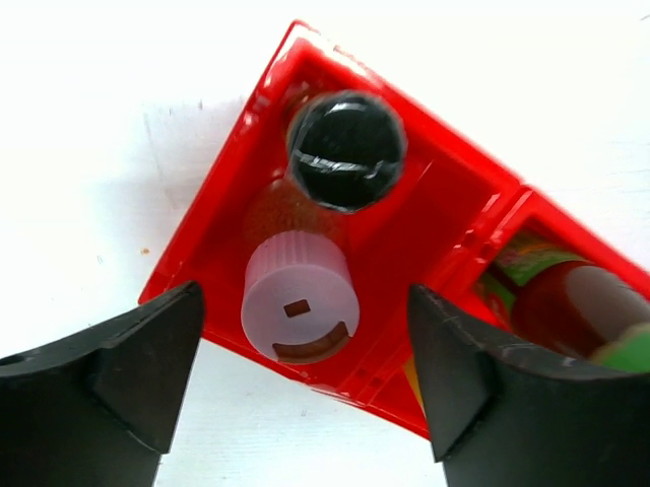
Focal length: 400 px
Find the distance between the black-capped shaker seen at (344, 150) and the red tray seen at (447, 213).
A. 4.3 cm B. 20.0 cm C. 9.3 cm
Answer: C
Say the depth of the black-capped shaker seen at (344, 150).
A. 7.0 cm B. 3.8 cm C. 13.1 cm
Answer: C
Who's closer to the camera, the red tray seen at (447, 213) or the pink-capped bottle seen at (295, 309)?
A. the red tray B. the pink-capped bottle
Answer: B
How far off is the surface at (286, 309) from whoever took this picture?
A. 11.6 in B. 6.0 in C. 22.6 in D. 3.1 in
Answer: B
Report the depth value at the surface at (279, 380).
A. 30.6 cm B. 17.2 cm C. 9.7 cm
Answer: A
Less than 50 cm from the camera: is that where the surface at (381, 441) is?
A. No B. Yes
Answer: B
